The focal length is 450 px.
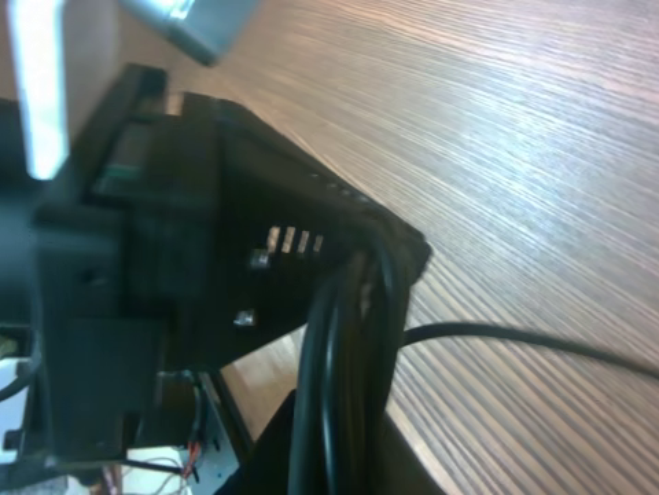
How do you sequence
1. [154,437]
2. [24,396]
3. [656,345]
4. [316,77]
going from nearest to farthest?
[656,345] → [24,396] → [154,437] → [316,77]

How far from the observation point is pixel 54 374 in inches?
3.15

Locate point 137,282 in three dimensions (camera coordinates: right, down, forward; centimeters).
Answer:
(-3.2, 0.6, 7.5)

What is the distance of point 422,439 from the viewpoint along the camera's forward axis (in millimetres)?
274

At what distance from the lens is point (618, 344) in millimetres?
214

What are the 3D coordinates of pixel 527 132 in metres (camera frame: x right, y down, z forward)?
(0.123, -0.071, 0.273)

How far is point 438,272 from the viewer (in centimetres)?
29.4

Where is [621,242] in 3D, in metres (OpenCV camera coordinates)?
(0.148, -0.002, 0.223)

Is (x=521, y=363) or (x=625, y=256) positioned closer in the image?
(x=625, y=256)

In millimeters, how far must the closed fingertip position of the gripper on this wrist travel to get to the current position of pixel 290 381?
285

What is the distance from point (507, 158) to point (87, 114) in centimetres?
24.6

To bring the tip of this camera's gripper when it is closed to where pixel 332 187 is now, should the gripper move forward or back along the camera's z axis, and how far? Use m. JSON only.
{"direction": "forward", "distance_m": 0.027}

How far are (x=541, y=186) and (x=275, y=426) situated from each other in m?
0.238

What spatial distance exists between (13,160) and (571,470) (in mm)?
255

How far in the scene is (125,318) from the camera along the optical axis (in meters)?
0.078

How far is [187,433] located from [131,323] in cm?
35.6

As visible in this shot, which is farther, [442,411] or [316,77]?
[316,77]

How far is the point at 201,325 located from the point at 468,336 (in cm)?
19.6

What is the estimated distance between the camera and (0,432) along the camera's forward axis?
0.926 ft

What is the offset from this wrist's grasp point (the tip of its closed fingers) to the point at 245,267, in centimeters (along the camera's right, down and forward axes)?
(-2.1, -3.0, 1.4)

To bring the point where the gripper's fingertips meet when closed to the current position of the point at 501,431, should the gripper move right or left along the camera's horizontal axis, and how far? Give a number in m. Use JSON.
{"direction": "right", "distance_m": 0.094}

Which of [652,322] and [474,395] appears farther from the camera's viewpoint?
[474,395]

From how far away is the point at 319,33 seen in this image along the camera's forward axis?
46.1 cm

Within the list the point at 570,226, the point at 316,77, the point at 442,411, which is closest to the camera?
the point at 570,226

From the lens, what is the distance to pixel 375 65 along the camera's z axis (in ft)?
1.271

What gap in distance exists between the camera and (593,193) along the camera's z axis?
23.8cm

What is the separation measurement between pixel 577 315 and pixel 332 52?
0.332 meters
